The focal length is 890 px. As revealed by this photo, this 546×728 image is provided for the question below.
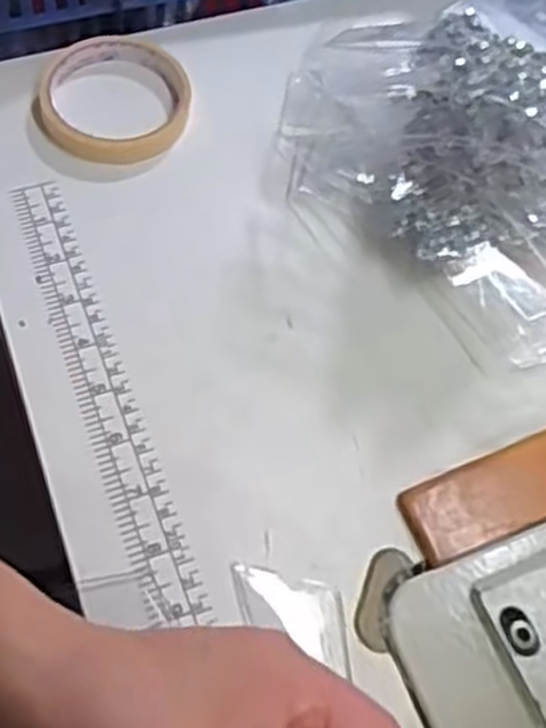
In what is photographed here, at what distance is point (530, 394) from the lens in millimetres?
469

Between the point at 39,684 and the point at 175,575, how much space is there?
11.4 cm

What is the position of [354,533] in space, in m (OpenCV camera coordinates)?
(0.033, 0.070, 0.421)

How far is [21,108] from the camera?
494 millimetres

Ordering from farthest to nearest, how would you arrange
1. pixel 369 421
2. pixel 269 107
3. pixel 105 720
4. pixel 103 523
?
1. pixel 269 107
2. pixel 369 421
3. pixel 103 523
4. pixel 105 720

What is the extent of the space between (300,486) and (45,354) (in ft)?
0.440

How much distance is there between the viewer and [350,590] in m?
0.411

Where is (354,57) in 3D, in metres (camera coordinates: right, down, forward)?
(0.051, -0.184, 0.525)

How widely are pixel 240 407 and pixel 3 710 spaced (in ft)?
0.591

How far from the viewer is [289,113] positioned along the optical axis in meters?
0.519

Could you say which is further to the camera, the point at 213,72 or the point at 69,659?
the point at 213,72

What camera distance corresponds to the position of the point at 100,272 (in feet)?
1.495

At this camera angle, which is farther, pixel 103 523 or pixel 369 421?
pixel 369 421

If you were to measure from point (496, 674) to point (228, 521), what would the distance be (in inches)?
4.65

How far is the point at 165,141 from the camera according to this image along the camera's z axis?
48.7cm

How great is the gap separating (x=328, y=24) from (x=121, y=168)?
0.596ft

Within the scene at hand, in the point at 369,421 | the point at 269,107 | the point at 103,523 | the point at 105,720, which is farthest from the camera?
the point at 269,107

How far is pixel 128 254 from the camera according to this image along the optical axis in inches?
18.22

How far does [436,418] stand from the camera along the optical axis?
45.5 cm

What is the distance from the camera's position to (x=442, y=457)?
1.454ft

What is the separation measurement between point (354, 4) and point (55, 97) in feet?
0.714

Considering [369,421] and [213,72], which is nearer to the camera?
[369,421]

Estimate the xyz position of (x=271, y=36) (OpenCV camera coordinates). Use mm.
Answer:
(1, -209, 550)
